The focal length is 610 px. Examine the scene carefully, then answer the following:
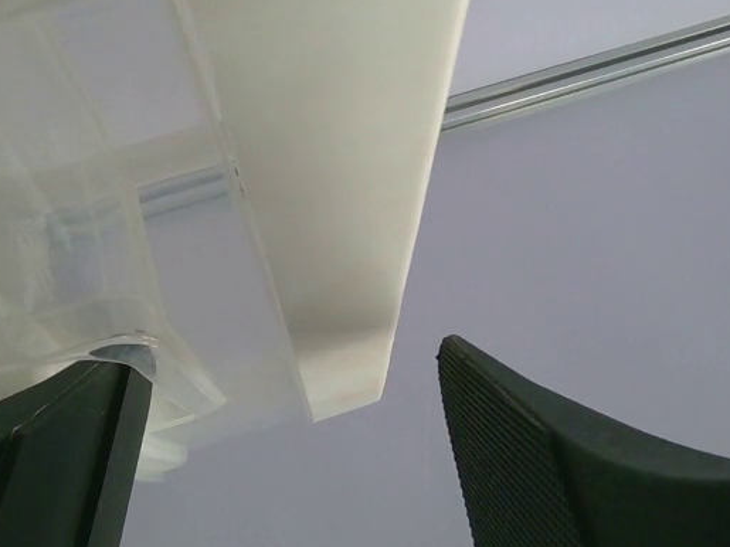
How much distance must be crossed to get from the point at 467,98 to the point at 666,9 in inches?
8.96

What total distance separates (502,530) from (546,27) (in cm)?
63.8

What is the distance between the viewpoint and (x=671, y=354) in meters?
0.633

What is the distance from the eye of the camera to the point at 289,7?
0.075m

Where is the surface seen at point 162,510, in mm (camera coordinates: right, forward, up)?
(-188, 548, -220)

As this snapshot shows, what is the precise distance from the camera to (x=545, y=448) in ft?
0.287

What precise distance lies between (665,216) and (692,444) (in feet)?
0.774

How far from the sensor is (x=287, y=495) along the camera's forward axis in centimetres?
56.5

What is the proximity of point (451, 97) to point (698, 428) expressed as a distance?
1.358 ft

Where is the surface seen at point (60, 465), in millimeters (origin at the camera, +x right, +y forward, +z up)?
(-47, 89, -30)

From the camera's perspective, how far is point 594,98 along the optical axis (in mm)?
730

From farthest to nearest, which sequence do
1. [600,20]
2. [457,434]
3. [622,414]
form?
1. [600,20]
2. [622,414]
3. [457,434]

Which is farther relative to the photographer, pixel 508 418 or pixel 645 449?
pixel 508 418

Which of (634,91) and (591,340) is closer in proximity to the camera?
(591,340)

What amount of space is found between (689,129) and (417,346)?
0.404 m

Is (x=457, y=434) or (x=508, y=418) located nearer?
(x=508, y=418)

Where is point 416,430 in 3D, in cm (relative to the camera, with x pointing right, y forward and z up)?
(4.7, 59.5, -15.0)

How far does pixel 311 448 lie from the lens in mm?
580

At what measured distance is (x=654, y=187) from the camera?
2.281 ft

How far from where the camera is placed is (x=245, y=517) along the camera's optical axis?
555 mm

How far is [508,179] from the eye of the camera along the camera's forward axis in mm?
689

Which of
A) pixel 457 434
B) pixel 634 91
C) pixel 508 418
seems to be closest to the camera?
pixel 508 418

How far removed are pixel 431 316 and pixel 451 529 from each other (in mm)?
200
